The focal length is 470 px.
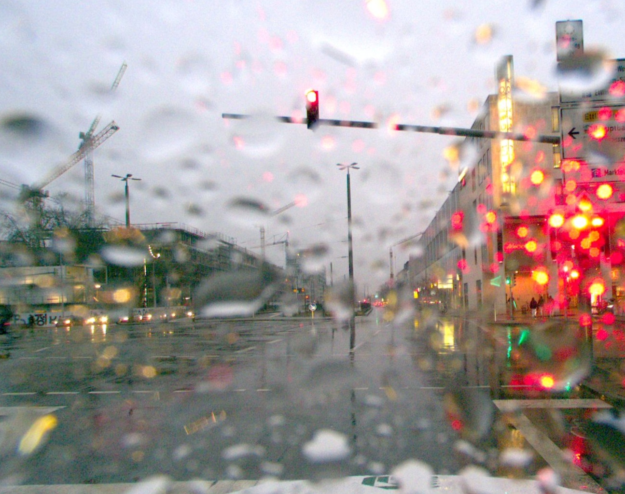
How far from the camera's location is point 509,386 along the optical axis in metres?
7.21

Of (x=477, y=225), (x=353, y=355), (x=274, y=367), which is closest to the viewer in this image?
(x=274, y=367)

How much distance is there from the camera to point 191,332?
144 ft

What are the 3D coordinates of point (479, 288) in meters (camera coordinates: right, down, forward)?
(20.11, 4.77, 53.38)

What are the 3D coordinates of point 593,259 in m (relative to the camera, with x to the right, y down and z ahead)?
(28.74, 1.02, 43.68)

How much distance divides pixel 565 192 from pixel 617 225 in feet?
138

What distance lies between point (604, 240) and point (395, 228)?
23377 millimetres

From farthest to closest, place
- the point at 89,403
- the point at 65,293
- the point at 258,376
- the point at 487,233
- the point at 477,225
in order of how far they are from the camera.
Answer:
the point at 65,293 > the point at 477,225 > the point at 487,233 > the point at 258,376 > the point at 89,403

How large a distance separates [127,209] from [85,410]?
46.7 m

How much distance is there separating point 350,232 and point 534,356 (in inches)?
1411

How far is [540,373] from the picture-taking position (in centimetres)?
836

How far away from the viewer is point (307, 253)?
40235mm

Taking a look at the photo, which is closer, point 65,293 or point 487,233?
point 487,233

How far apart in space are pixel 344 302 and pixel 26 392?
36.7m

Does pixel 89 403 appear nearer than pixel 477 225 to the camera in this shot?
Yes

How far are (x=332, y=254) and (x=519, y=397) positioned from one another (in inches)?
1328

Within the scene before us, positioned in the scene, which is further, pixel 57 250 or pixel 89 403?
pixel 57 250

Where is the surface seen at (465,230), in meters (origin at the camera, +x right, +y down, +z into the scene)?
(19.63, -2.13, 57.48)

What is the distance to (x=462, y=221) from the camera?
59.9 metres

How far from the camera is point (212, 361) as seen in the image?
1183 cm

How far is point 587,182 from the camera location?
9.82 metres

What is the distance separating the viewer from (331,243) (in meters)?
40.2

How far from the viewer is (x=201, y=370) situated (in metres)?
10.5
